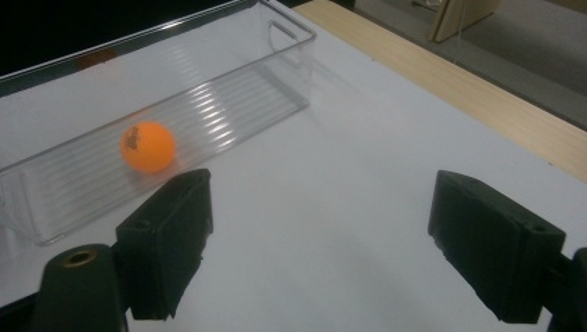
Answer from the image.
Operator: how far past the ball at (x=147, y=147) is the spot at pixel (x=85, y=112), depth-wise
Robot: 1.6 in.
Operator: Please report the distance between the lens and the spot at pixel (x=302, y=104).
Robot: 11.6 in.
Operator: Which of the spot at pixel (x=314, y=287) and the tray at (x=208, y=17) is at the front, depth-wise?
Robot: The spot at pixel (x=314, y=287).
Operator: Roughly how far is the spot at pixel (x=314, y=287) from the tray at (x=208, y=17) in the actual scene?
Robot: 9.7 in.
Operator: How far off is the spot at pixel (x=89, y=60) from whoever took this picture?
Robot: 9.3 in.
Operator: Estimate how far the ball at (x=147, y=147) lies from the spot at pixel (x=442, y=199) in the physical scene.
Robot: 8.0 in.
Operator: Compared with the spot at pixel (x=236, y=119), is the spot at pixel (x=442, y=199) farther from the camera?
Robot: No.
